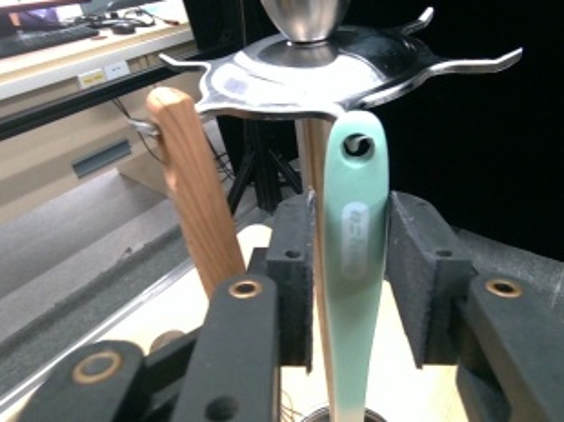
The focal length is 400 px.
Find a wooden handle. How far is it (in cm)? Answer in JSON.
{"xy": [193, 184], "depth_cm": 13.0}
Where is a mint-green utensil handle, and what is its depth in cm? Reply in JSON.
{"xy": [355, 259], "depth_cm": 11.7}
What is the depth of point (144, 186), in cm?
187.0
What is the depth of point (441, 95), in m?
1.107
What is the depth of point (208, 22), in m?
1.228
